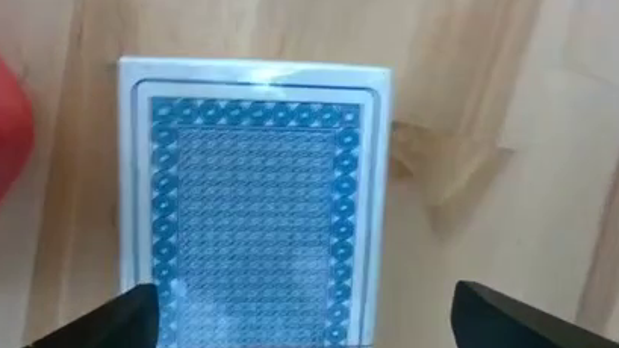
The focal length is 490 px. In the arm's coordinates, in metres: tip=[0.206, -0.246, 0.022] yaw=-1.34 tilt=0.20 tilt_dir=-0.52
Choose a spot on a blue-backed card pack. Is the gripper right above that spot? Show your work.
Blue-backed card pack: pixel (255, 227)
Spot straight below the gripper: (295, 275)
Gap right in the image ~ -0.011 m
Gap up in the image ~ 0.013 m
Image right, in the arm's axes = (cos(yaw), sin(yaw)) = (cos(-1.34), sin(-1.34)) = (0.229, -0.973)
Image up, in the arm's axes = (-sin(yaw), cos(yaw)) = (0.973, 0.229)
Move = gap right * image right + gap up * image up = -0.011 * (0.229, -0.973) + 0.013 * (0.973, 0.229) = (0.010, 0.014) m
New position = tip + move = (0.206, -0.246) + (0.010, 0.014) = (0.216, -0.232) m
Length of the move = sqrt(0.010**2 + 0.014**2) = 0.017 m
Lined up (within 0.02 m)? 0.017 < 0.02, so yes
